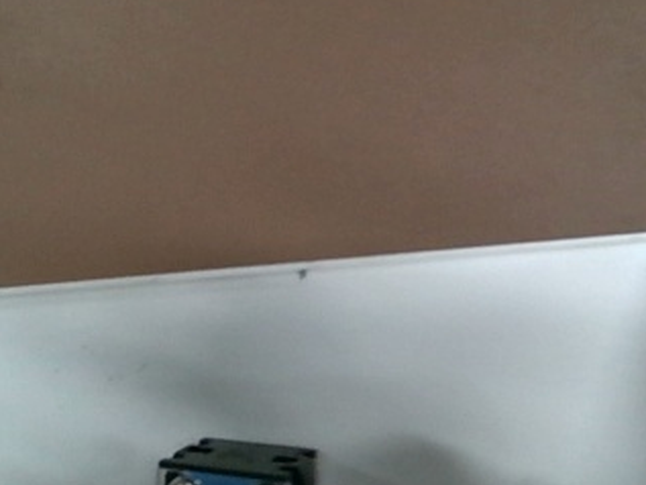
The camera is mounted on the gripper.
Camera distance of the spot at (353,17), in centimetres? About 41.4 cm
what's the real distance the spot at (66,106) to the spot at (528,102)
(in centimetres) About 25.8 cm
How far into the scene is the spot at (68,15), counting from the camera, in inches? About 17.8 in
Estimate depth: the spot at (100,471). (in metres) About 0.234 m
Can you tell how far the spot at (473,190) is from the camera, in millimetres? About 404 mm
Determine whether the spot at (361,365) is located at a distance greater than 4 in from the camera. Yes
